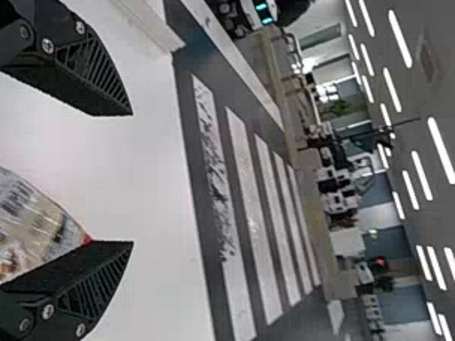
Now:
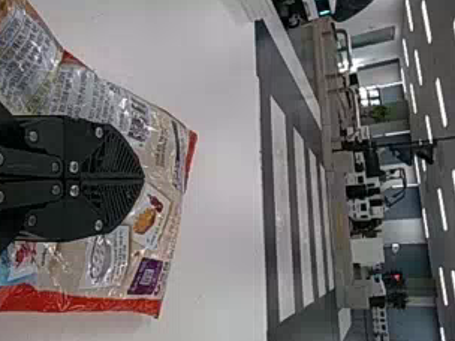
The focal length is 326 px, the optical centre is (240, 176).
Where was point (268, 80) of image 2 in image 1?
[221, 92]
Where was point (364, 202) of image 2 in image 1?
[337, 195]
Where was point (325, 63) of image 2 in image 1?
[278, 67]
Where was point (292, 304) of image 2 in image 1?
[278, 305]
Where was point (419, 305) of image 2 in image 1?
[406, 285]
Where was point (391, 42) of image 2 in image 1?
[339, 39]
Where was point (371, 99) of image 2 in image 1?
[330, 95]
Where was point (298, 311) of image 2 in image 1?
[286, 312]
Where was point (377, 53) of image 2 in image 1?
[328, 50]
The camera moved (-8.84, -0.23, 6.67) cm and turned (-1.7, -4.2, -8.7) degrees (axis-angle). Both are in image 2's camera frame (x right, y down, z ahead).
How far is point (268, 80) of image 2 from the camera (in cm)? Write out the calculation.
Same point in image 1: (221, 92)
Lens distortion: small
Corrected for the turn = (221, 92) rotated by (1.7, 4.2, 8.7) degrees = (259, 82)
Disparity in x = 259 - 268 = -9 px, too small to triangulate
Estimated depth ≈ 345.3 cm
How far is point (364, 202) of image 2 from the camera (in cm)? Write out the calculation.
Same point in image 1: (337, 195)
Lens distortion: small
Corrected for the turn = (337, 195) rotated by (1.7, 4.2, 8.7) degrees = (360, 202)
Disparity in x = 360 - 364 = -4 px, too small to triangulate
Estimated depth ≈ 870.5 cm
